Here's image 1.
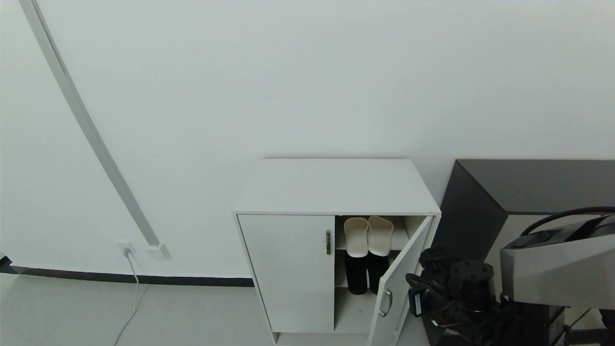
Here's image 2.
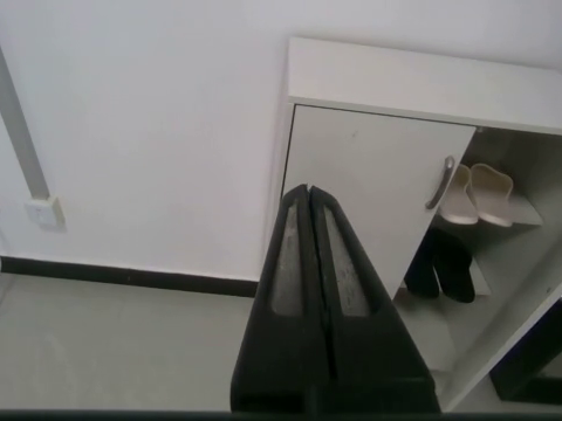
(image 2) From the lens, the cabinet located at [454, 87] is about nineteen inches away.
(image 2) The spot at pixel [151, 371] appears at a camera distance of thirty-two inches.
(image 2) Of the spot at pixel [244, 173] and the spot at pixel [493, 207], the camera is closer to the spot at pixel [493, 207].
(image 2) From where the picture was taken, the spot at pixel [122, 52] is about twenty-four inches away.
